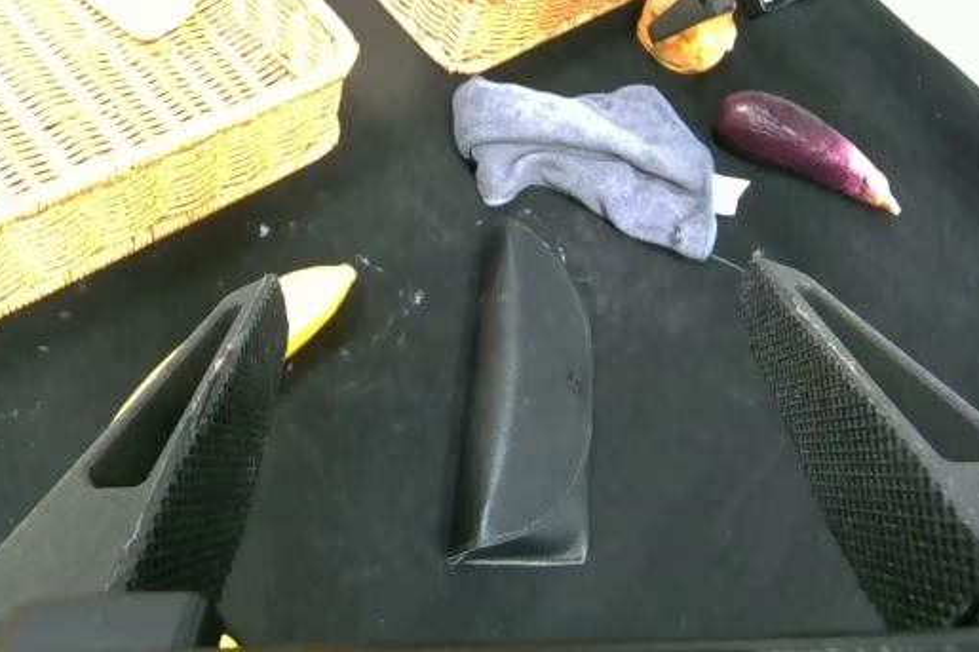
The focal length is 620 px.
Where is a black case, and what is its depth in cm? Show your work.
Location: (529, 415)
Edge pixels: (516, 565), (550, 243)
Span in the image = √((550 − 516)² + (565 − 243)²) = 324 px
True span ≈ 16.7 cm
Distance from the camera = focal length × true span ÷ span in the image = 620 × 16.7 ÷ 324 = 32.0 cm
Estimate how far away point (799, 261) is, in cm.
44.3
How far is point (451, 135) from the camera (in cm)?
40.1
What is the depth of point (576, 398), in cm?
31.0
